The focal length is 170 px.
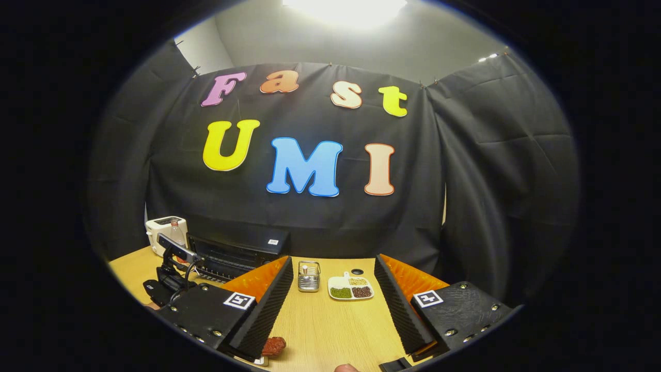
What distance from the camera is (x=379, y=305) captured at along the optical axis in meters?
0.380

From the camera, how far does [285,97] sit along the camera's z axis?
744 mm

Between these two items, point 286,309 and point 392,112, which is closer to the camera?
point 286,309

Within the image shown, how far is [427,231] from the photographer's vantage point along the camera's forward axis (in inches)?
29.86

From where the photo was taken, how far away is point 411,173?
2.591ft

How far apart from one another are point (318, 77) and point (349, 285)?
3.858ft

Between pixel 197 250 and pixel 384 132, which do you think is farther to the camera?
pixel 384 132

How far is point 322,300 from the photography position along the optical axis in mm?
405

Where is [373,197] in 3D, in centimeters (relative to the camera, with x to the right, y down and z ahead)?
(19.3, 4.3, 76.4)

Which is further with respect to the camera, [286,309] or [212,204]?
[212,204]

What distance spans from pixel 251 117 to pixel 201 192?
1.717 feet

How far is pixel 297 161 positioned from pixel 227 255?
0.552 metres

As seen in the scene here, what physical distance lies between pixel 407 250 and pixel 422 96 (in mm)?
1092

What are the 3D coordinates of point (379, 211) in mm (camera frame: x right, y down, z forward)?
(222, 119, 762)

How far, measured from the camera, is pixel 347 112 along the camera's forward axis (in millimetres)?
769

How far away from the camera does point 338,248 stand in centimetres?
74.3

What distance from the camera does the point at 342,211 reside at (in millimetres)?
750
